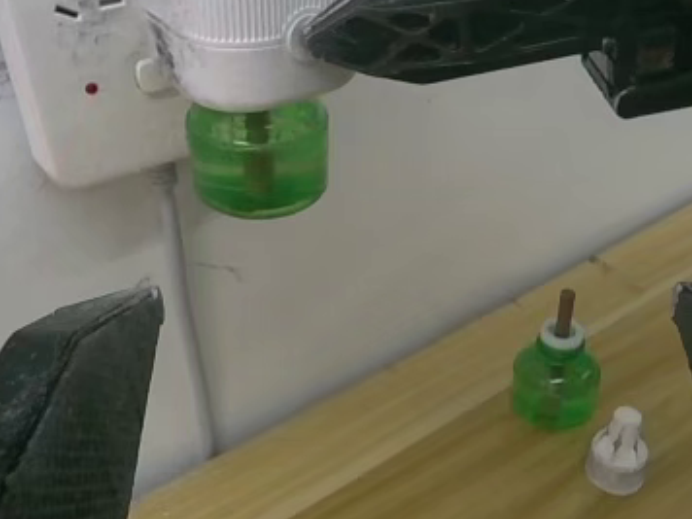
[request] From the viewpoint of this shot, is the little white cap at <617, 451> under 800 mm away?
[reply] yes
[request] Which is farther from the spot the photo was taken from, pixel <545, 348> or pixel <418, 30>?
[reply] pixel <545, 348>
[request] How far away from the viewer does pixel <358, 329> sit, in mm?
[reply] 429 mm
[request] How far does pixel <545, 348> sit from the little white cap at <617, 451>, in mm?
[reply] 62 mm
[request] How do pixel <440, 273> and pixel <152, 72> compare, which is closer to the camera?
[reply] pixel <152, 72>
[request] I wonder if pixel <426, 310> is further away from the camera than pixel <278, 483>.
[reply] yes
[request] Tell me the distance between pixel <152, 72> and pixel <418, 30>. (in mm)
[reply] 113 mm
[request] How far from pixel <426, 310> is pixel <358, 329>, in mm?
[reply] 50 mm
